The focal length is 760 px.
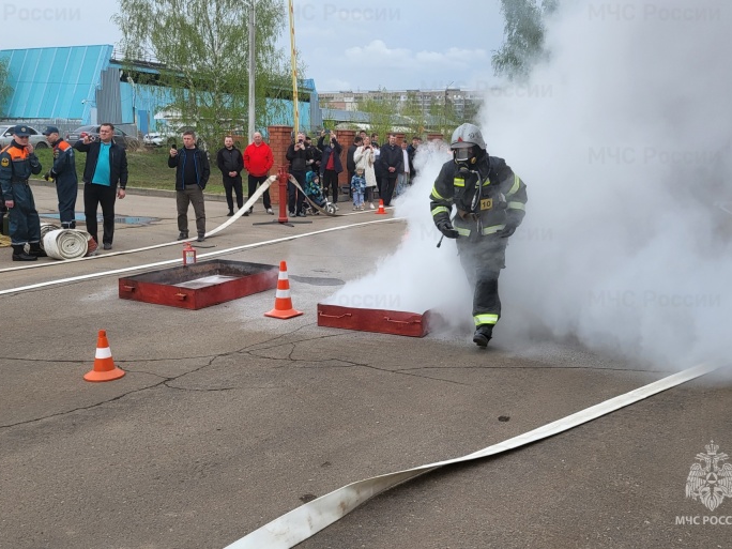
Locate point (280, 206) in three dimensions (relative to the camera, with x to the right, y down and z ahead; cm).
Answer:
(-189, -152, 1679)

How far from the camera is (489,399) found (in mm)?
5333

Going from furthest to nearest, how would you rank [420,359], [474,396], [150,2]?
[150,2] → [420,359] → [474,396]

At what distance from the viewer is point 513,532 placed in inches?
138

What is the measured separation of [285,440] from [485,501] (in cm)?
135

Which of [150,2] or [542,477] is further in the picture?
[150,2]

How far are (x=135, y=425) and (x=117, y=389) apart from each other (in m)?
0.83

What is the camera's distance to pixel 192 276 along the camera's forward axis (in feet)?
31.6

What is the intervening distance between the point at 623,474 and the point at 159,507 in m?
2.45

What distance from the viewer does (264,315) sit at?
799cm

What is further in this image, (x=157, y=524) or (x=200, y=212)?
(x=200, y=212)

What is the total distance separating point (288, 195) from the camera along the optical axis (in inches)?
748

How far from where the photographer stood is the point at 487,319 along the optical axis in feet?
21.3

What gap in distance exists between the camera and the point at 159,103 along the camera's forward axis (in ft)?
124

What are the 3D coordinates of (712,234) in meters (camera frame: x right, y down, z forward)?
(2.94, -0.34, 6.42)

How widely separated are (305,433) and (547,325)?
10.3 feet

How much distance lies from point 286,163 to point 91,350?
15058 millimetres

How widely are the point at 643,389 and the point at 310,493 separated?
2.83 metres

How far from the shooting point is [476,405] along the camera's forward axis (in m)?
5.22

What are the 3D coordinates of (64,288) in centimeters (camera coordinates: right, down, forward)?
(-374, 17, 936)

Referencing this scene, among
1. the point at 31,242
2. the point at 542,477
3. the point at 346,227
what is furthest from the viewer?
the point at 346,227

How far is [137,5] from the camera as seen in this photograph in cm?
3625

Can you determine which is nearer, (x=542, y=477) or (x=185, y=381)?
(x=542, y=477)
